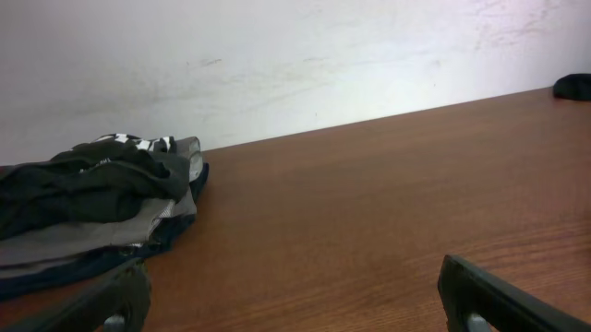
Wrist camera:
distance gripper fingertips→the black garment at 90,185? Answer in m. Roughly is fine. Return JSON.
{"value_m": 0.32}
